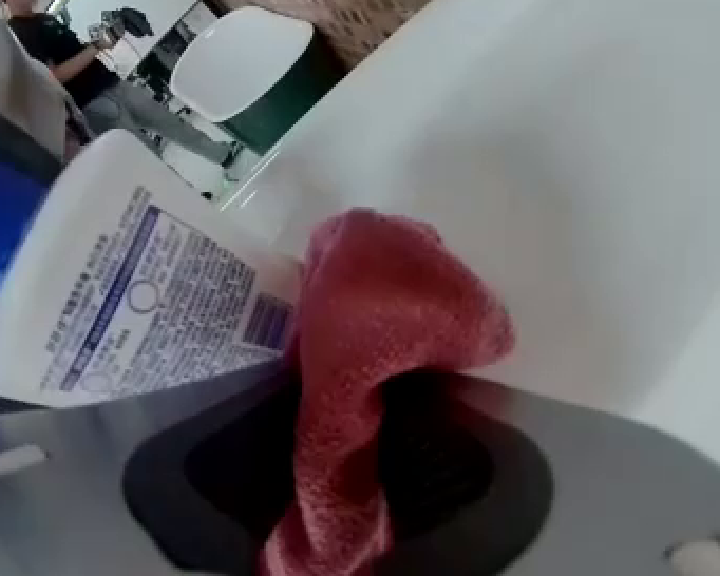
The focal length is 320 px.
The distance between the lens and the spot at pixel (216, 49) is 1354 millimeters.
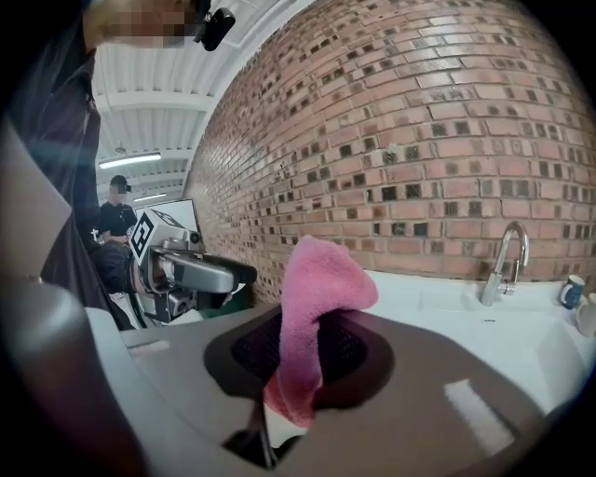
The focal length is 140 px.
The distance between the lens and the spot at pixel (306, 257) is 97 millimeters.
